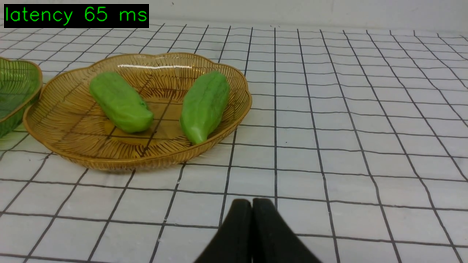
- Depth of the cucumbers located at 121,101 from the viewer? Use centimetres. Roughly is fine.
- 36cm.
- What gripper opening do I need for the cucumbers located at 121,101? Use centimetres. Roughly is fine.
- 4cm.
